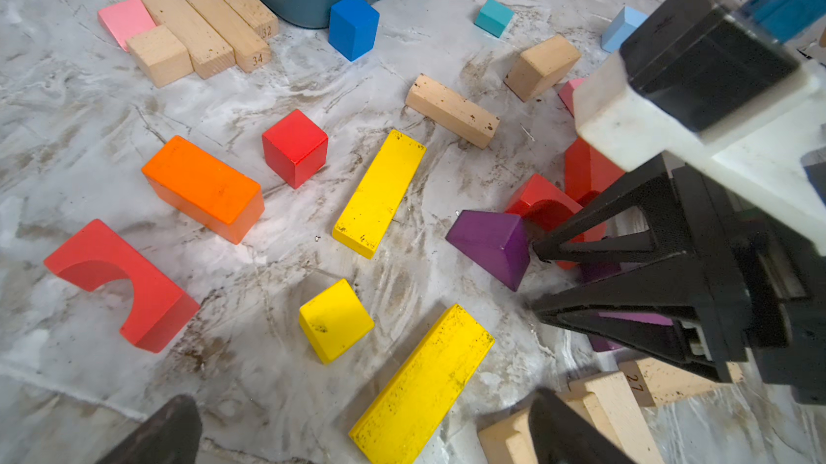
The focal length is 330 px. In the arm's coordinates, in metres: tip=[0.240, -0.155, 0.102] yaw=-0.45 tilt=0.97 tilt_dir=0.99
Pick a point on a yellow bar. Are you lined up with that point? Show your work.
Yellow bar: pixel (391, 434)
Going straight down, the gripper lands at: (333, 408)
Gap right in the image ≈ 0.026 m
Gap up in the image ≈ -0.011 m
Image right, in the arm's axes = (cos(yaw), sin(yaw)) = (cos(-0.45), sin(-0.45)) = (0.900, -0.435)
Image up, in the arm's axes = (-sin(yaw), cos(yaw)) = (0.435, 0.900)
Move = gap right × image right + gap up × image up = 0.026 × (0.900, -0.435) + (-0.011) × (0.435, 0.900) = (0.019, -0.021) m
Target = tip + move = (0.240, -0.155) + (0.019, -0.021) = (0.259, -0.176) m
Distance to move = √(0.019² + (-0.021)²) = 0.028 m
Lined up (within 0.02 m)? 0.028 ≥ 0.02, so no
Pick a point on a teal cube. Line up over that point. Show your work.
Teal cube: pixel (496, 15)
Going straight down, the gripper lands at: (333, 408)
Gap right in the image ≈ 0.141 m
Gap up in the image ≈ 0.313 m
Image right, in the arm's axes = (cos(yaw), sin(yaw)) = (cos(-0.45), sin(-0.45)) = (0.900, -0.435)
Image up, in the arm's axes = (-sin(yaw), cos(yaw)) = (0.435, 0.900)
Move = gap right × image right + gap up × image up = 0.141 × (0.900, -0.435) + 0.313 × (0.435, 0.900) = (0.263, 0.220) m
Target = tip + move = (0.240, -0.155) + (0.263, 0.220) = (0.503, 0.065) m
Distance to move = √(0.263² + 0.220²) = 0.343 m
Lined up before the move (within 0.02 m)? 0.343 ≥ 0.02, so no
